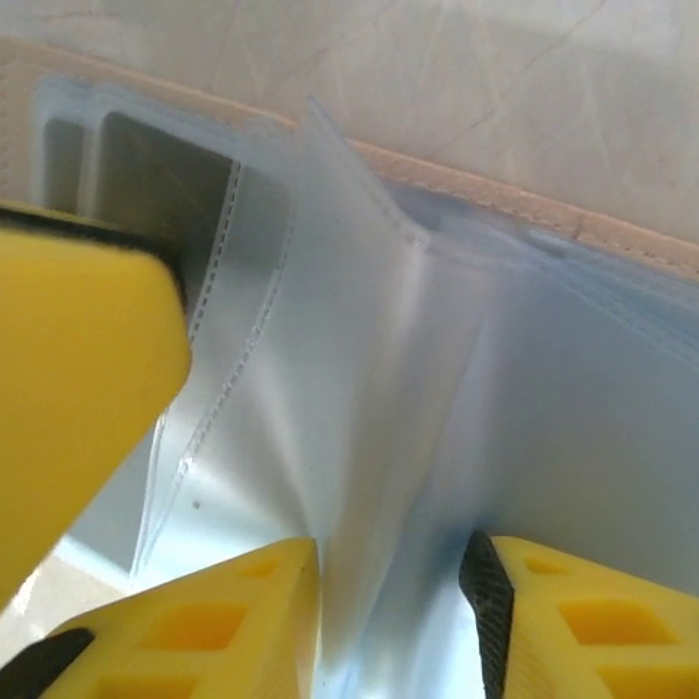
Along where the gripper points, the separation between its tips and the raised sleeve at 354,335 is 1.1 cm.
The yellow block at 34,379 is positioned to the gripper's left.
The horizontal offset in the image from the tool tip to the holder at 689,262 is 3.7 cm to the right.
The side offset from the fingertips to the raised sleeve at 354,335 works out to 0.7 cm to the left.
